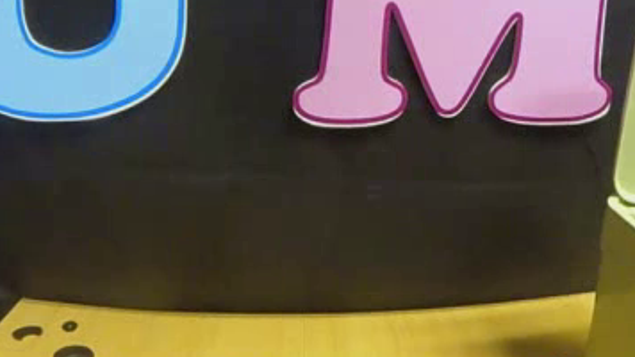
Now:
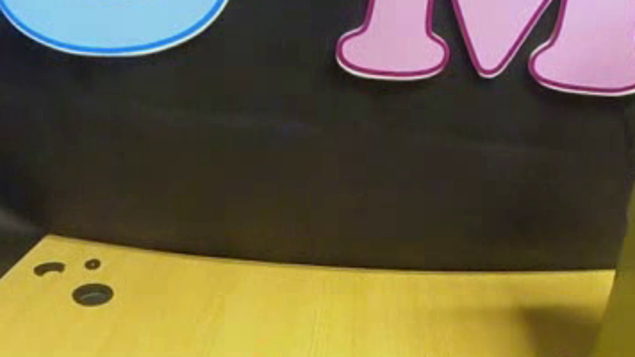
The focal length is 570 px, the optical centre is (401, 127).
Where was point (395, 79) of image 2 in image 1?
[354, 126]
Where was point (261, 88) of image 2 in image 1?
[220, 142]
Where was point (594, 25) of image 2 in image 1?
[551, 56]
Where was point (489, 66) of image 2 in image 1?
[448, 106]
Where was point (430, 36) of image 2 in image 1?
[387, 80]
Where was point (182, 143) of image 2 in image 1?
[147, 202]
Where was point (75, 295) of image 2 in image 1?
out of view
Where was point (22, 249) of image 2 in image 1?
out of view
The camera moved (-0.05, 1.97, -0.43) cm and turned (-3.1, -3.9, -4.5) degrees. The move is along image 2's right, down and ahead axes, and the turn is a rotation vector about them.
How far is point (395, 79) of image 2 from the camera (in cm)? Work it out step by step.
Match in image 1: (354, 126)
Lens distortion: too large to triangulate
Depth ≈ 57.3 cm
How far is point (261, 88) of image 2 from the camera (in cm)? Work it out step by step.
Match in image 1: (220, 142)
Lens distortion: too large to triangulate
Depth ≈ 56.0 cm
